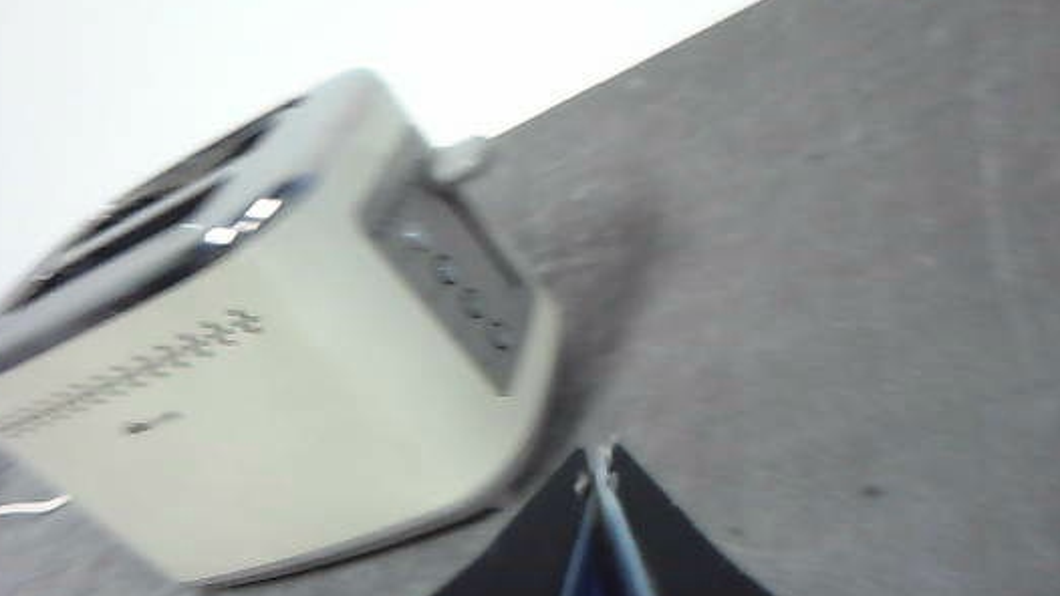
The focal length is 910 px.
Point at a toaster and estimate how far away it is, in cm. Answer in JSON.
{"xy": [281, 367], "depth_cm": 36.0}
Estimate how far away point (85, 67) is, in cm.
82.7
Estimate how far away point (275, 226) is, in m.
0.337
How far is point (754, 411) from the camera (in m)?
0.385
